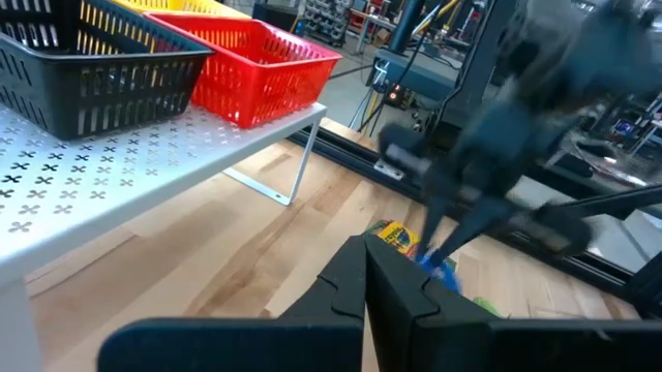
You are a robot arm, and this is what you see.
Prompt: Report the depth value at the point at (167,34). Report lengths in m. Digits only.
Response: 0.237

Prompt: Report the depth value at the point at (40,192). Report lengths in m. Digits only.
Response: 0.151

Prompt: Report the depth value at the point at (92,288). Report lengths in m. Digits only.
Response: 0.263

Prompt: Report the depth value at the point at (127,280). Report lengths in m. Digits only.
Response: 0.278

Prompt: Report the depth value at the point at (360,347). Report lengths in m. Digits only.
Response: 0.036

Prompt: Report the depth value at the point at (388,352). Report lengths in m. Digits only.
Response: 0.077

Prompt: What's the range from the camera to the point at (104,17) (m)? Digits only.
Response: 0.251

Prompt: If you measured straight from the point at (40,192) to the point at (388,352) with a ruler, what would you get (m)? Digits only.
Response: 0.168

